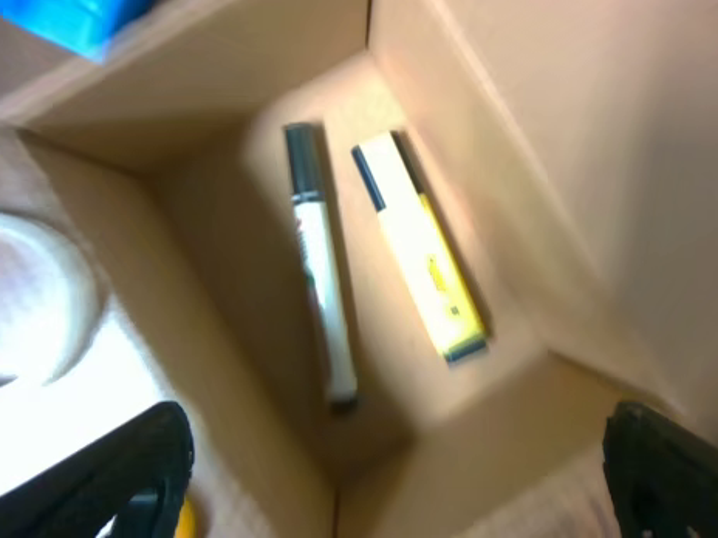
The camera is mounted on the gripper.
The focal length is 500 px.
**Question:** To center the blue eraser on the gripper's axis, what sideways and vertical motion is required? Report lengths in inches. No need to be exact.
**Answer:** 6 to the left, 3 up

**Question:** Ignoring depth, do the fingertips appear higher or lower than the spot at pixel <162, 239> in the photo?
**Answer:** lower

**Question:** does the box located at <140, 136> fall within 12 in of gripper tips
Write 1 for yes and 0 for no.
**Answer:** 1

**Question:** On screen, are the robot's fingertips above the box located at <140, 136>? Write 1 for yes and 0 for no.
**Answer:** 0

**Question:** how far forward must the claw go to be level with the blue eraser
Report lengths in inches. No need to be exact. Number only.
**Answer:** 7

